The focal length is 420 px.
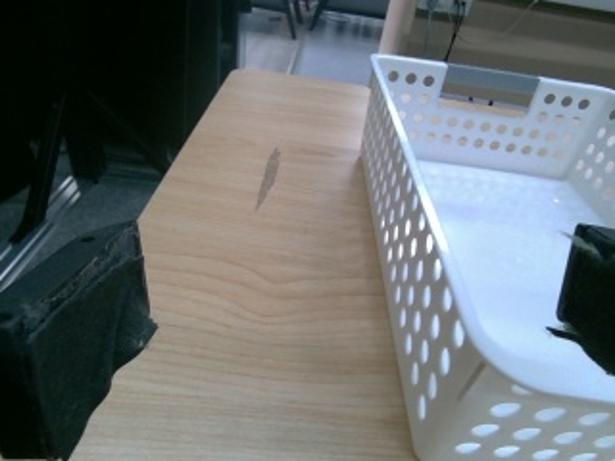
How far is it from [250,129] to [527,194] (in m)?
0.247

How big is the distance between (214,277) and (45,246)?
40.30 inches

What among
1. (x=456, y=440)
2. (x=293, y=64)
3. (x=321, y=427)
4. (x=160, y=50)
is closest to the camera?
(x=456, y=440)

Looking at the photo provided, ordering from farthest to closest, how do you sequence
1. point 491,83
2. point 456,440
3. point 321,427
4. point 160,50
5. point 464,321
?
1. point 160,50
2. point 491,83
3. point 321,427
4. point 456,440
5. point 464,321

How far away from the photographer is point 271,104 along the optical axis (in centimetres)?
43.1

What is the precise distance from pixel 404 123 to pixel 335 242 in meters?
0.144

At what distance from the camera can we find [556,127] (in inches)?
13.98

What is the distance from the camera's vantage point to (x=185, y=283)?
0.750 ft

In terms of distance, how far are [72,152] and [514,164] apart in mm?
1239

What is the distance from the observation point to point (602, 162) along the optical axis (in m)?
0.339

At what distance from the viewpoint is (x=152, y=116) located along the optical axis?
1.321 metres

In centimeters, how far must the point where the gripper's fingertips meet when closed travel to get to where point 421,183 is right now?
8.3

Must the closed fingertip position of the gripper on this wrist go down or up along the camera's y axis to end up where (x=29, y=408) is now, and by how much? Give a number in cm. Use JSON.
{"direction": "down", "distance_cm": 1.7}

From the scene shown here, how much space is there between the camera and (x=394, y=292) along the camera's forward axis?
21.6 centimetres

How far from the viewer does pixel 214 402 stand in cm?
17.9

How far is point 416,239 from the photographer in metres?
0.188

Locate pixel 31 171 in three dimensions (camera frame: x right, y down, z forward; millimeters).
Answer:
(-728, -155, 1098)

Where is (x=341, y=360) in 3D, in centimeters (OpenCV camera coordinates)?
(1.6, 6.4, 20.4)

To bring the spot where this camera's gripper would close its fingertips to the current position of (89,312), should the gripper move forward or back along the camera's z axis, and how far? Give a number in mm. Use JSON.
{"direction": "back", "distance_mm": 45}

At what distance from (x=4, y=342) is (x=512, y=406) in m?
0.134

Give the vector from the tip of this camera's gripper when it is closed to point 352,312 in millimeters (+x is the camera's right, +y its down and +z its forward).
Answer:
(15, 37, 115)

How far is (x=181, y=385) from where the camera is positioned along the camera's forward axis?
183mm

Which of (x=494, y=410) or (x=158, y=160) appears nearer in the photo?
(x=494, y=410)

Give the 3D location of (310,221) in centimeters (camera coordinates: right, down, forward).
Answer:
(0.2, -0.6, 28.7)

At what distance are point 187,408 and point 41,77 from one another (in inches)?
45.99

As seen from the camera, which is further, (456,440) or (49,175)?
(49,175)

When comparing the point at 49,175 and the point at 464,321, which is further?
the point at 49,175
